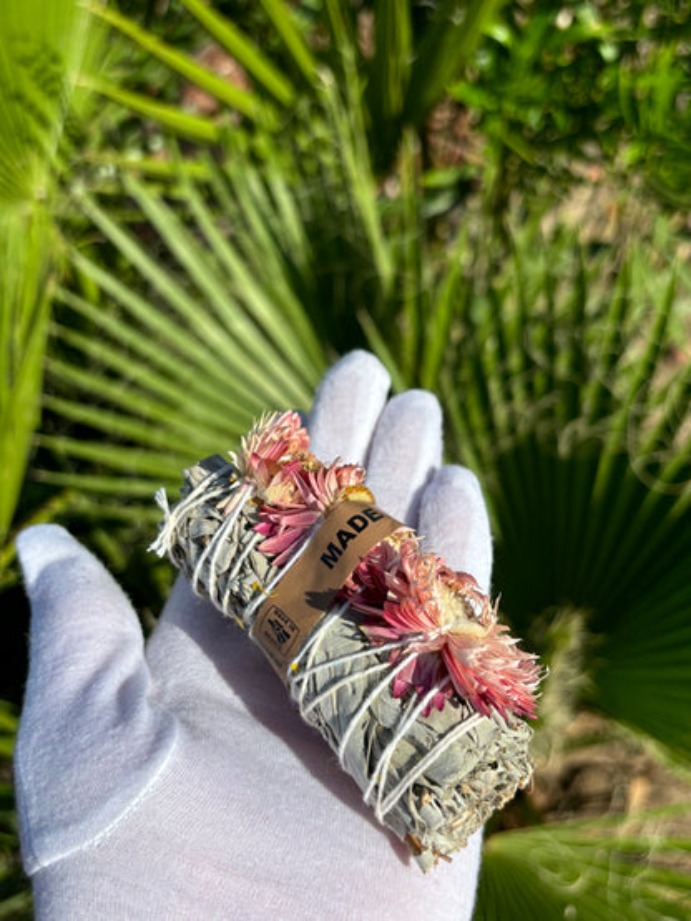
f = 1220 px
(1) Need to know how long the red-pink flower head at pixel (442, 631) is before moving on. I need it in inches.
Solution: About 1.9 in, I think.
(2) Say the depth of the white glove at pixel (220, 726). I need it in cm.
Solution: Roughly 28.9 cm from the viewpoint.
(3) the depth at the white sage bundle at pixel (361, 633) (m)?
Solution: Roughly 0.262 m from the viewpoint.
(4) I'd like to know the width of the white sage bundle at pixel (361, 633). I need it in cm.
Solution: The white sage bundle at pixel (361, 633): about 4.2 cm.
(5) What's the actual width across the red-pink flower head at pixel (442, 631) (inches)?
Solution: Around 1.1 in across.
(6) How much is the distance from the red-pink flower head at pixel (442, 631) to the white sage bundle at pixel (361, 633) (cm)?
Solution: Around 2.1 cm.
